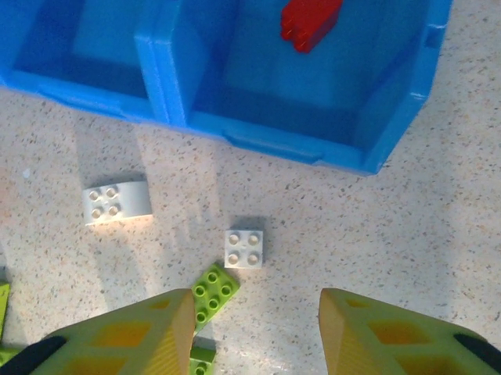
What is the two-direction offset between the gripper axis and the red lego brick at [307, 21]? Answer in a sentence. In the wrist camera view, aligning the jaws with the red lego brick at [307, 21] takes a move of 4.1 centimetres to the right and 8.6 centimetres up.
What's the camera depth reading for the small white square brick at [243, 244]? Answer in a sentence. The estimated depth of the small white square brick at [243, 244] from the camera is 25.4 centimetres.
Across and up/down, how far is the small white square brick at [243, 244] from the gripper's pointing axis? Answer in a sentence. Move the gripper 0.9 centimetres to the left and 8.0 centimetres down.
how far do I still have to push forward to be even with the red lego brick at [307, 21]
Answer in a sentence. The forward distance from the fingertips along the tool axis to the red lego brick at [307, 21] is 20.6 centimetres.
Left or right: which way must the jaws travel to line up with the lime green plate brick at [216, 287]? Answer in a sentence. The side of the gripper that the lime green plate brick at [216, 287] is on is the left.
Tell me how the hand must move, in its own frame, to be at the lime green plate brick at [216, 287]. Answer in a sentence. Move the gripper 3.2 centimetres to the left, 12.0 centimetres down and 13.2 centimetres forward.
